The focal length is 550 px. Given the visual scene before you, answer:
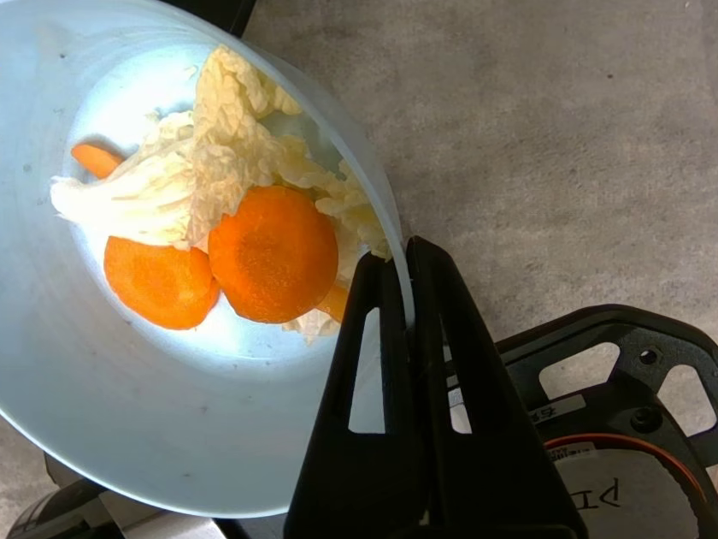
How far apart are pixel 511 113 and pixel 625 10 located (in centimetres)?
16.4

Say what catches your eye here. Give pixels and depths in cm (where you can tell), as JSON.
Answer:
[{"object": "scraps", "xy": [220, 220]}, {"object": "grey carpet", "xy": [537, 125], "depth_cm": 67.2}, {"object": "small round pale blue-white dish", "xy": [67, 263]}]

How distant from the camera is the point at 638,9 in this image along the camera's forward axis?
62.3 cm

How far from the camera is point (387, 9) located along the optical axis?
2.189 feet

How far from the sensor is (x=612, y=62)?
64.0 cm

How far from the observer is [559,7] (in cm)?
63.9

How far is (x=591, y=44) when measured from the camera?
2.097 feet

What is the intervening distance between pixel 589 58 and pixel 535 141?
0.109 metres

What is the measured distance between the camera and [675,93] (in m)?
0.646

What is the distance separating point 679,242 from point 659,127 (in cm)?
15.6

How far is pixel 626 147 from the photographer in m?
0.673

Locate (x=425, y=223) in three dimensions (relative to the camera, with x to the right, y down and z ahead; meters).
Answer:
(0.088, -0.060, 0.732)

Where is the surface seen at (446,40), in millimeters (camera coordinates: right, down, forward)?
(106, -277, 670)

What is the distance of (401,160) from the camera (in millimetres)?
714

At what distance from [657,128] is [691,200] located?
0.352 ft
